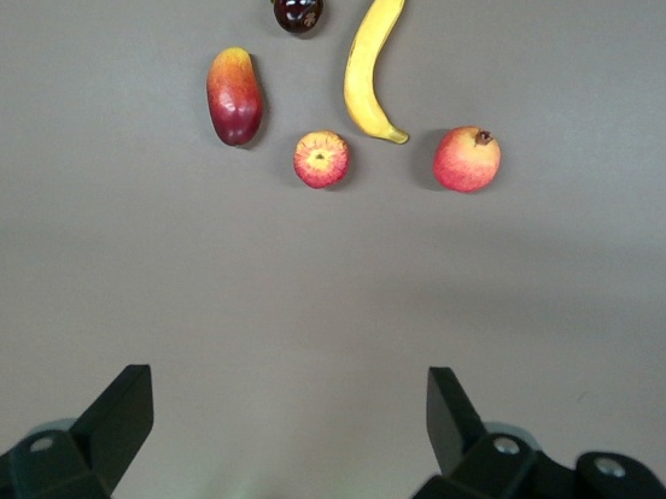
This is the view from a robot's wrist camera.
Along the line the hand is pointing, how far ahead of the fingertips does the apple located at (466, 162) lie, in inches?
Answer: 15.0 in
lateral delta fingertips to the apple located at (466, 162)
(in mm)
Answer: 179 mm right
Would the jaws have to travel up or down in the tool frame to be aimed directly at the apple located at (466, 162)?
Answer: up
